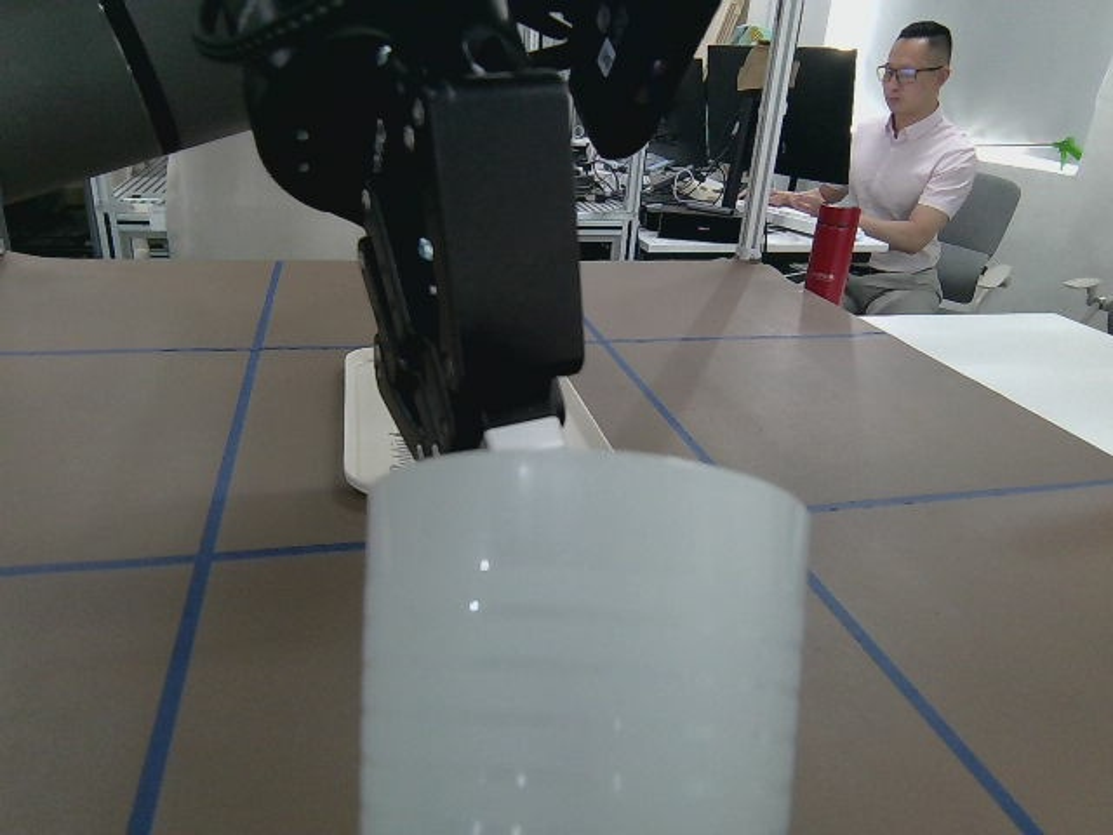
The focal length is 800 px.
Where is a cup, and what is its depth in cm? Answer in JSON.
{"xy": [585, 618], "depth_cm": 13.6}
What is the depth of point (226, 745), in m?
0.39
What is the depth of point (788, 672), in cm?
15.5
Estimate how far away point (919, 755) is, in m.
0.41
